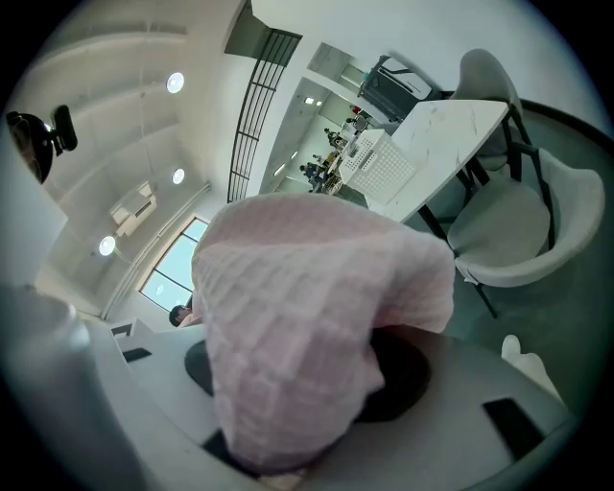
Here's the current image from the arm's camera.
Seen from the camera, of the point at (179,177) and the point at (342,162) the further one is the point at (179,177).
The distance from the camera to the point at (254,180) is 487 cm.
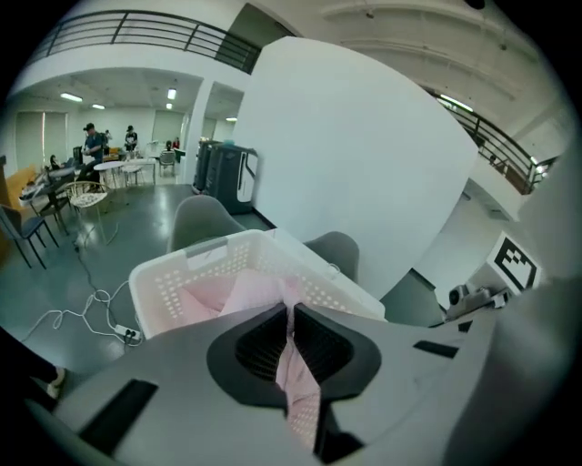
Seen from the camera, of the point at (167,193) and the point at (387,259) the further one is the point at (167,193).
The distance from the camera to the point at (170,278) is 17 cm.
